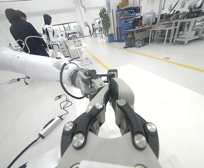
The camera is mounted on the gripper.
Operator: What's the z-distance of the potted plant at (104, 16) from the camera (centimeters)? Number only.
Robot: 443.8
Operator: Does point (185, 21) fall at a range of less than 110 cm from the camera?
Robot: Nope.
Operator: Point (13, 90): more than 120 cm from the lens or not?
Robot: Yep.
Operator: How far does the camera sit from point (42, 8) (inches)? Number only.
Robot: 198.4
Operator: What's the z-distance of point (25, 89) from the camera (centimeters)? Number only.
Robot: 230.5
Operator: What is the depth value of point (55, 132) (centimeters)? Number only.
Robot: 112.0
